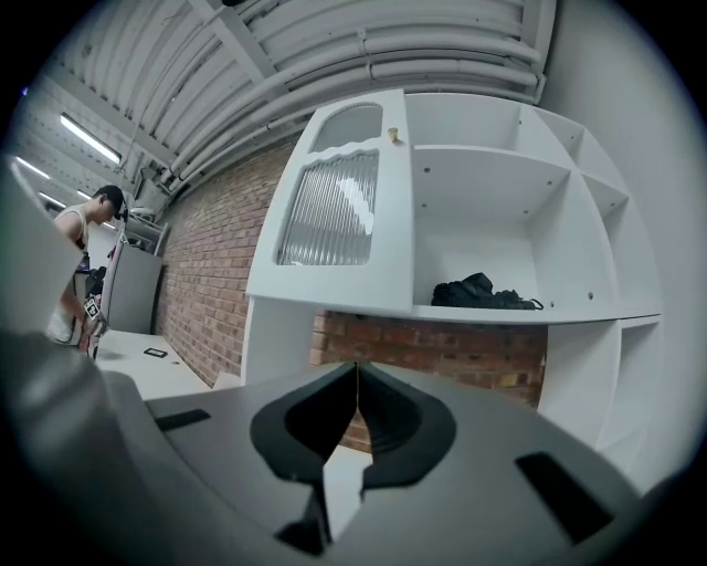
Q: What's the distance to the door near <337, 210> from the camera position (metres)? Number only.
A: 0.282
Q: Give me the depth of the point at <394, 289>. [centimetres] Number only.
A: 20.8
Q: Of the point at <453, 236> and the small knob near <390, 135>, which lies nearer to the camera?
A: small knob near <390, 135>
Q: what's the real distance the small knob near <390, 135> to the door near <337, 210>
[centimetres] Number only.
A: 19.2
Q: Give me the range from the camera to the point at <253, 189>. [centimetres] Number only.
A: 95.0
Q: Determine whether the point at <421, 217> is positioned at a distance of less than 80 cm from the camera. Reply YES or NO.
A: YES.
